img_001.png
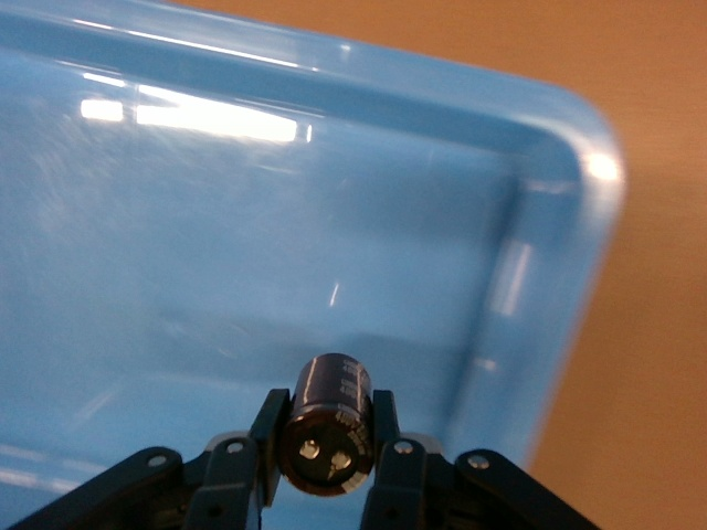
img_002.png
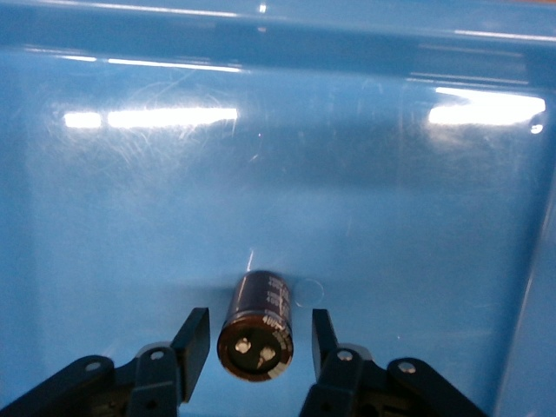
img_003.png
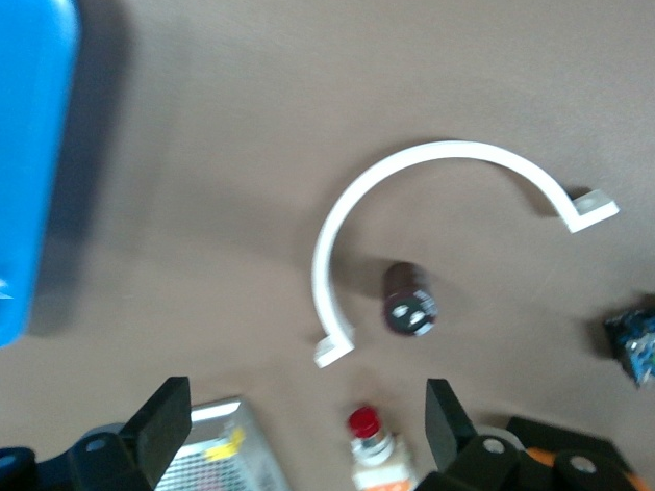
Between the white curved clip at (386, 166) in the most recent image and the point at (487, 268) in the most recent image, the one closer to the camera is the white curved clip at (386, 166) in the most recent image.
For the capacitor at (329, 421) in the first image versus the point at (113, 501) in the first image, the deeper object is the capacitor at (329, 421) in the first image.
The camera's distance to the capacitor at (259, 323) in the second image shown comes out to 5 inches.
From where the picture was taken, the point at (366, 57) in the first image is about 6 inches away.
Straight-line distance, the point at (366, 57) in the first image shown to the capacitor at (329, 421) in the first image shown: 5 inches.
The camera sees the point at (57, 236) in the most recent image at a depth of 11 inches.
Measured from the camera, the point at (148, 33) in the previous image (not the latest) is 6 inches away.
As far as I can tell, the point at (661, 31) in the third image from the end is 7 inches from the camera.
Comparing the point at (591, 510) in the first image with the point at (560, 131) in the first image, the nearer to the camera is the point at (560, 131) in the first image.
